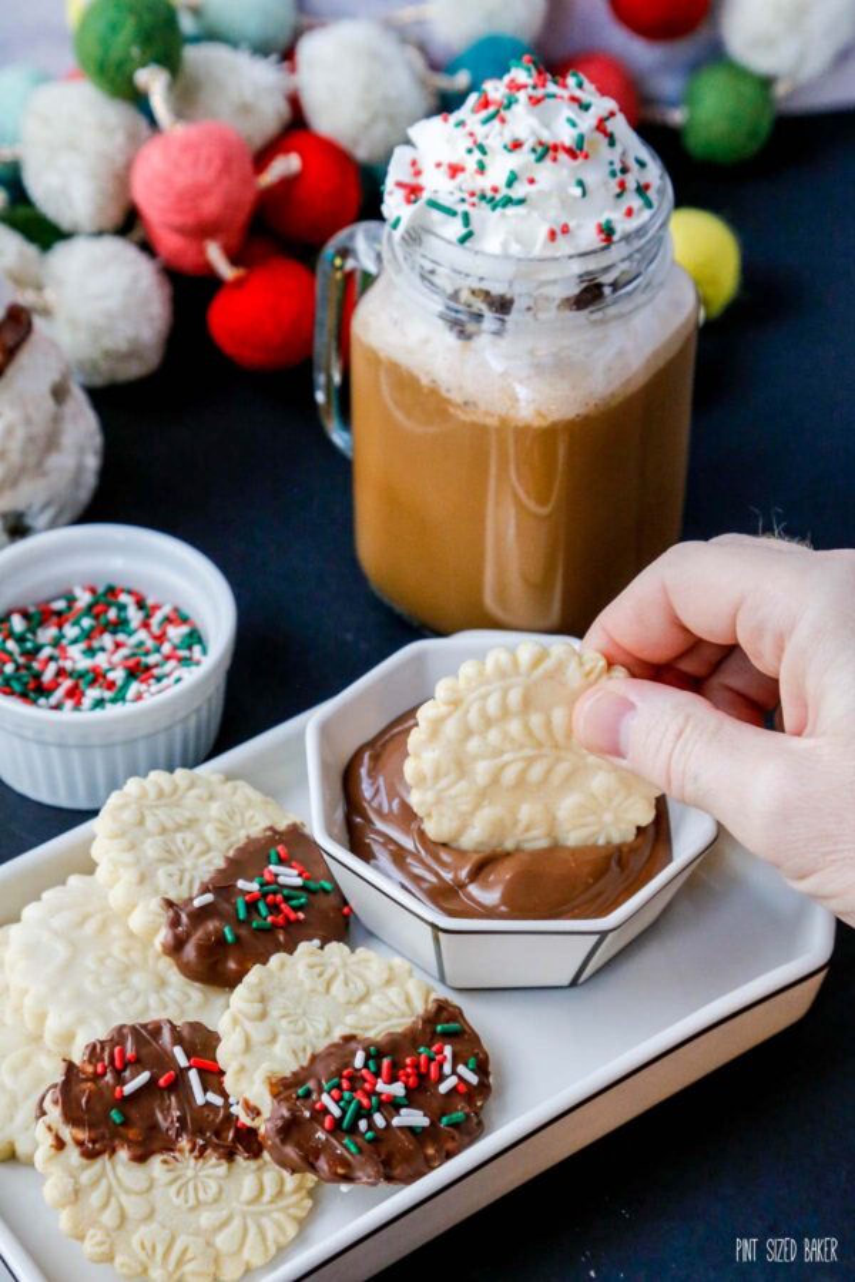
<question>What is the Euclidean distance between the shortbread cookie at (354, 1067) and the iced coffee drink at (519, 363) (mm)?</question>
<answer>166</answer>
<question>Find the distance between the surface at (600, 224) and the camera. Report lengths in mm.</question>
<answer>567</answer>
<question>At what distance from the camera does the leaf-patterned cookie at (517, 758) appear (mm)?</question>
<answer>552</answer>
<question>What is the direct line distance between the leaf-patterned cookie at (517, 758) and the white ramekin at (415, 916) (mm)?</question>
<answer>41</answer>
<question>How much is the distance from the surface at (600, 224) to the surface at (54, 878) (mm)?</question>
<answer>192</answer>
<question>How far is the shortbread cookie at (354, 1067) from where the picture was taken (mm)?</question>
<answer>527</answer>
